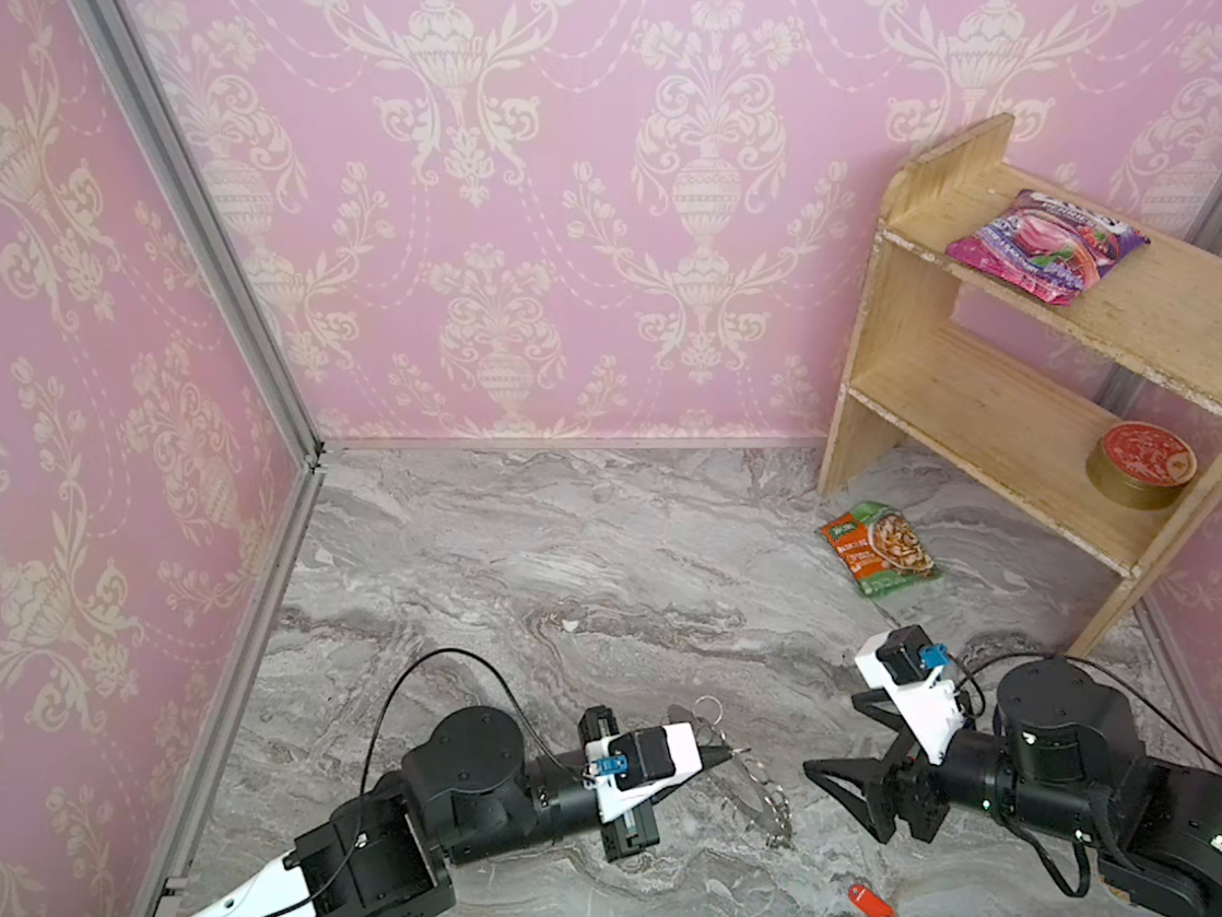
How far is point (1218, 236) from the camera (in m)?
0.966
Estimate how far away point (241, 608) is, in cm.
109.8
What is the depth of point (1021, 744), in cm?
49.8
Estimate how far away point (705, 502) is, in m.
1.168
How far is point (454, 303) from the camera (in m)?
1.087
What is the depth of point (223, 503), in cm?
105.6
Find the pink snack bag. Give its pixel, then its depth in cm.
(1054, 249), 76.1 cm
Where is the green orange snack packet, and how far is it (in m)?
(876, 545), 1.103 m
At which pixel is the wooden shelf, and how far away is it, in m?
(1083, 377), 1.188 m
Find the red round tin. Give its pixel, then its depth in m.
(1138, 467), 0.863 m
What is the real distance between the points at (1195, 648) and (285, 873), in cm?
106.1
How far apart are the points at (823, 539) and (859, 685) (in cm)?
22.1
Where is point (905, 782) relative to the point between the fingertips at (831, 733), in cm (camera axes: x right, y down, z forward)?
2.8, 0.6, -10.5
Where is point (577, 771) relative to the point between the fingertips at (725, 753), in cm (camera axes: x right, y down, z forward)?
-10.5, -0.4, -5.4
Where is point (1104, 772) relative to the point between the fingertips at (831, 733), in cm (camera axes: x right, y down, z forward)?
12.0, -2.6, -18.6
